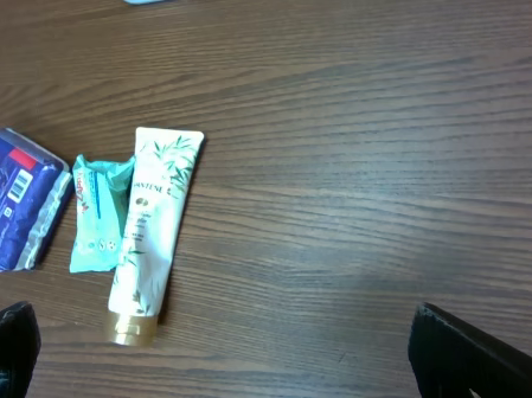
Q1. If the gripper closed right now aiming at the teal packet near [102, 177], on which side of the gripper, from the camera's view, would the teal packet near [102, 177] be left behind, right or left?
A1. Left.

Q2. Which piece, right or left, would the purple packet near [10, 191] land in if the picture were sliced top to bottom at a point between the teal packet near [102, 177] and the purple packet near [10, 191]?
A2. Left.

